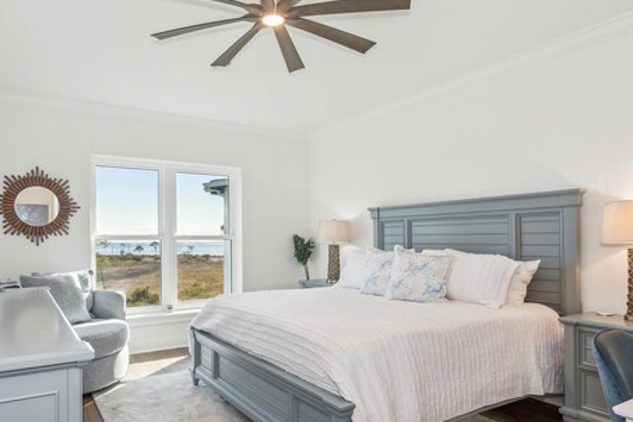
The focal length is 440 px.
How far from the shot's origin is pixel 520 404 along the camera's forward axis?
3.37 m

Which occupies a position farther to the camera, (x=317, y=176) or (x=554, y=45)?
(x=317, y=176)

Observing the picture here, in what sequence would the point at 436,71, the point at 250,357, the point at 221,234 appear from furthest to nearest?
the point at 221,234
the point at 436,71
the point at 250,357

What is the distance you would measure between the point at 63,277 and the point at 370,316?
107 inches

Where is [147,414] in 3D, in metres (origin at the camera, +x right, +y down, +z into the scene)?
(-1.19, 1.44, 2.88)

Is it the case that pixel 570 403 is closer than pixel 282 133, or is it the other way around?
pixel 570 403

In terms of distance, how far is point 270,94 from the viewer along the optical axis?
14.2 feet

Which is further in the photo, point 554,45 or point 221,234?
point 221,234

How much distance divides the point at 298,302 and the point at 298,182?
2.83 m

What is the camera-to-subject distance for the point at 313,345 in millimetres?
2223

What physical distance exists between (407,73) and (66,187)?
339 centimetres

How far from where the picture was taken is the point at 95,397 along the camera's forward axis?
316 cm

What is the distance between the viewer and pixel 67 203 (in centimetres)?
414

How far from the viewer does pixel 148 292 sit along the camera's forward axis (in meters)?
4.70

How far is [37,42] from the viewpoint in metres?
3.02

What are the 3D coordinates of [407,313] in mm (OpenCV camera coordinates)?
(555, 645, 2764)

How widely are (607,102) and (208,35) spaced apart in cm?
277

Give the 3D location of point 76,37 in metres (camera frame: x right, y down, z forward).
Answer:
(-1.68, -1.21, 2.98)

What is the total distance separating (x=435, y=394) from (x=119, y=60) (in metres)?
3.24

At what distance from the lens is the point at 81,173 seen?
426 cm

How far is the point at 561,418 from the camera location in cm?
309

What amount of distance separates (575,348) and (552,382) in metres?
0.27

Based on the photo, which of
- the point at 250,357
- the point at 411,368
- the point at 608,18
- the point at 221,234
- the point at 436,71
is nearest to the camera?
the point at 411,368
